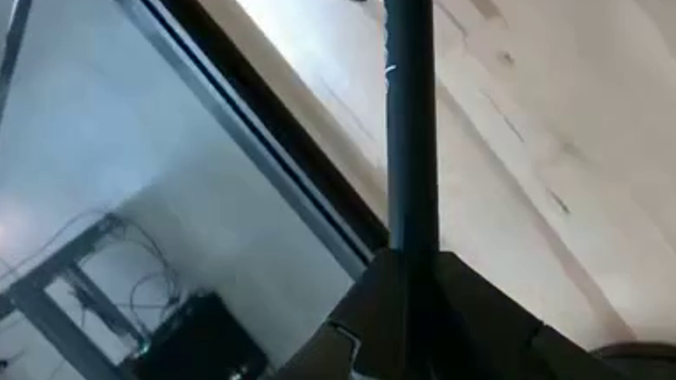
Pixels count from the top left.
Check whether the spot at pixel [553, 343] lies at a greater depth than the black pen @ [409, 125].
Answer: Nope.
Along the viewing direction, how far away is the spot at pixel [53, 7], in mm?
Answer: Roughly 2149 mm from the viewpoint.
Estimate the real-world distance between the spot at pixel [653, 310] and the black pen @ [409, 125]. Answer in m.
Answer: About 0.216 m, straight-line.
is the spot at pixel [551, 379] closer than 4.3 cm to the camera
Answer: Nope.
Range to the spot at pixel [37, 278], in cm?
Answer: It's about 263.7 cm away.
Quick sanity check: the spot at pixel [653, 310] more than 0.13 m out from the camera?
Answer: Yep.
